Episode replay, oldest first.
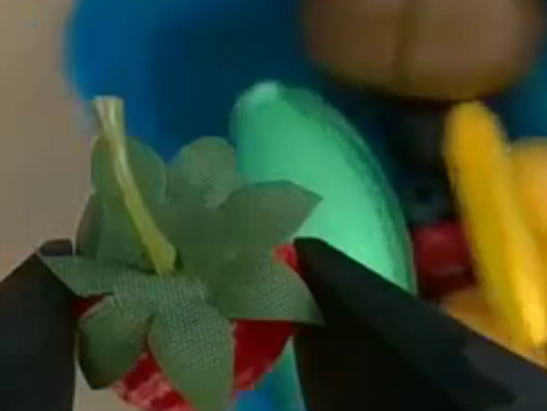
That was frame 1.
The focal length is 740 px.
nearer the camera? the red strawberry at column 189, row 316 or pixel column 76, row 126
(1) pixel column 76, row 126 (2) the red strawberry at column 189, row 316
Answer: (2) the red strawberry at column 189, row 316
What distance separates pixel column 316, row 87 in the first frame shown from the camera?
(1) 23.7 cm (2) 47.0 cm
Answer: (1) 23.7 cm
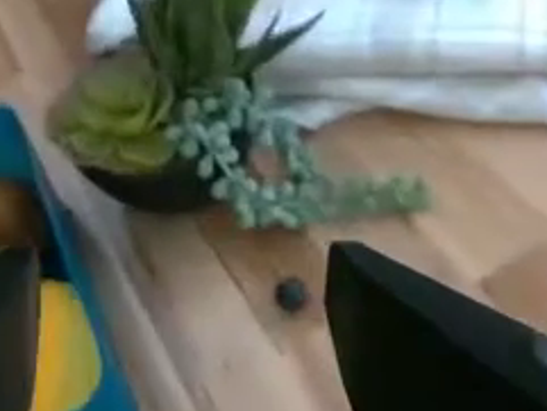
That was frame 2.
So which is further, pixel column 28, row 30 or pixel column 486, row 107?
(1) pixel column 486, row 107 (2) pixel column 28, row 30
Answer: (2) pixel column 28, row 30
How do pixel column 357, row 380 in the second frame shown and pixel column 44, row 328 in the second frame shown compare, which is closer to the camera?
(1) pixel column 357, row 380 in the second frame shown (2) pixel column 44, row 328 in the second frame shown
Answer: (1) pixel column 357, row 380 in the second frame shown
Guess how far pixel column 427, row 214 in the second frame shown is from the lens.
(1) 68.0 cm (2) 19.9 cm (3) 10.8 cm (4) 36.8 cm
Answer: (4) 36.8 cm
